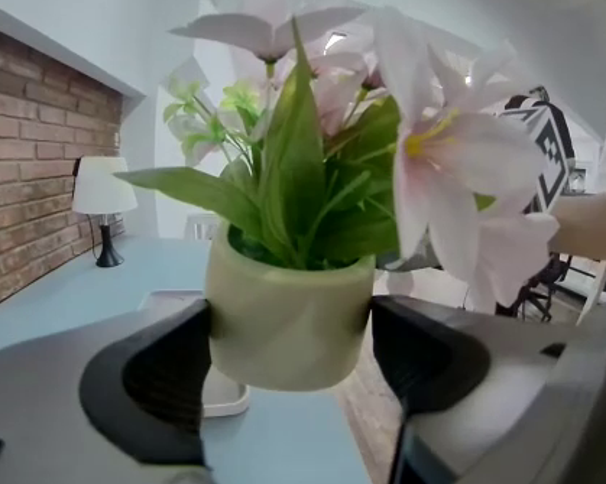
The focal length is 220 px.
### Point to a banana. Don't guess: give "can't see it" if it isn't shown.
can't see it

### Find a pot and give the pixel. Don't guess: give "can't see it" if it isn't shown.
(287, 328)

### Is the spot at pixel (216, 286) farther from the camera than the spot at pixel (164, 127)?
nope

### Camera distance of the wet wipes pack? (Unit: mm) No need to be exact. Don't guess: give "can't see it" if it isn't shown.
can't see it

